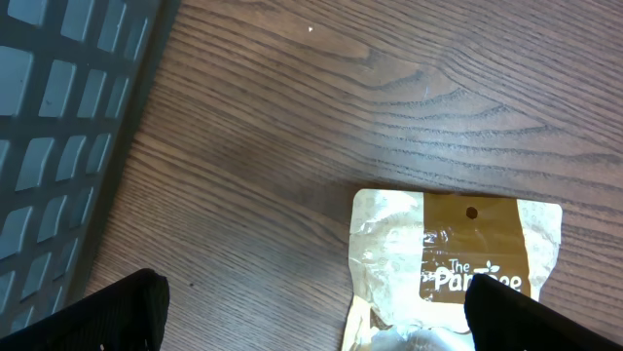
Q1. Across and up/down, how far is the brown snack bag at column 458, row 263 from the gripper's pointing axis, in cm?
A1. Shift 8.9 centimeters right and 5.9 centimeters down.

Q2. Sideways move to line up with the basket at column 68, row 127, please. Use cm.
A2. 12.2 centimeters left.

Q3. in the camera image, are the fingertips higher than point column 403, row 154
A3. No.

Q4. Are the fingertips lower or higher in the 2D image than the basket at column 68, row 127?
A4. The fingertips are lower in the 2D image.

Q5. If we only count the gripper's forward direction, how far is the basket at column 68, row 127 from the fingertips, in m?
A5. 0.081 meters in the pointing direction.

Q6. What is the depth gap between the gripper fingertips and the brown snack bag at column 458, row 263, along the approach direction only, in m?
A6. Roughly 0.077 meters.

